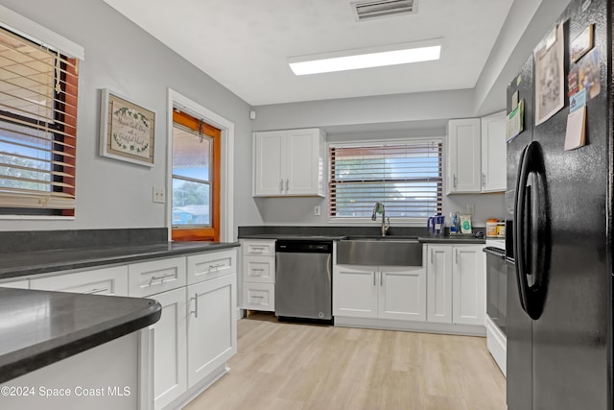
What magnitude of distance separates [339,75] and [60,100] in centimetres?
228

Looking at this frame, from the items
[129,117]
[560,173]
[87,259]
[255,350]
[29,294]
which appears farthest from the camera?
[255,350]

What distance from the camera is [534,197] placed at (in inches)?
47.1

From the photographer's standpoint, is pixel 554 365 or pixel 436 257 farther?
pixel 436 257

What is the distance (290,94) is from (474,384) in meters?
3.16

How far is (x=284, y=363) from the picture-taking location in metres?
2.71

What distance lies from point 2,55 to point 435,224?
3703mm

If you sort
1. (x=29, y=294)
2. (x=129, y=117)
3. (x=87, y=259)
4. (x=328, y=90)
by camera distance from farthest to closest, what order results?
(x=328, y=90), (x=129, y=117), (x=87, y=259), (x=29, y=294)

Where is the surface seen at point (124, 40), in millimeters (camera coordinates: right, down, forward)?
(-1213, -1089, 2414)

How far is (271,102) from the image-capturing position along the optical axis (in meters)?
4.26

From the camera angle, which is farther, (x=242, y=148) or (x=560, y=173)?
(x=242, y=148)

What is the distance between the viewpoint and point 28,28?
5.89 feet

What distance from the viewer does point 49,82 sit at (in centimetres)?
193

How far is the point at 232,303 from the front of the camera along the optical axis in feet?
8.46

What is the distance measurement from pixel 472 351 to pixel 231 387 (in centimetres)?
195

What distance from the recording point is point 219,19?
249 centimetres

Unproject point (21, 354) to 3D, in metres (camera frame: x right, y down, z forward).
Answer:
(-0.34, 0.18, 0.44)

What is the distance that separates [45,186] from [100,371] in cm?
174

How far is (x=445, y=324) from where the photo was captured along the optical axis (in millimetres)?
3443

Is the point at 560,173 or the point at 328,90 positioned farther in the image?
the point at 328,90

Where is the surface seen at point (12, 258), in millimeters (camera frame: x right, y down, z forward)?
(-1235, 226, 1527)

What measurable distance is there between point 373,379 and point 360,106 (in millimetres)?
2787

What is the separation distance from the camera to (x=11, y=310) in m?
0.62
